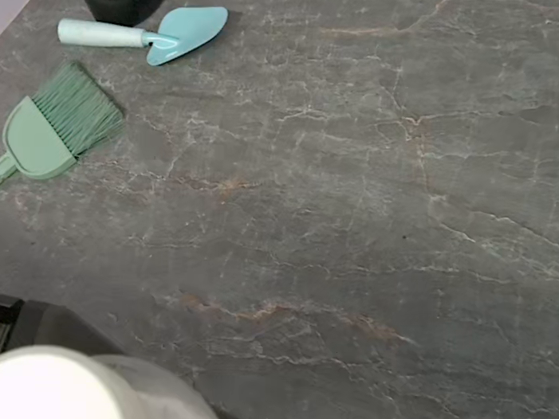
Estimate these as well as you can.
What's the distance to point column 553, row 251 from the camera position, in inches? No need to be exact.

Maybe 15 inches.

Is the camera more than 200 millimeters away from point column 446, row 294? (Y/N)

Y

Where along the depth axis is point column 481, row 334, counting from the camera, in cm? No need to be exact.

Estimated at 36 centimeters.

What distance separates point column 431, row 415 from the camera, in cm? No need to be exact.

Roughly 34 centimeters.

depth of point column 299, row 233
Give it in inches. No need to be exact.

Point column 299, row 233 sits about 17 inches away.

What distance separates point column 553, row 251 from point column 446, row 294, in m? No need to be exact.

Somewhere around 0.07 meters.

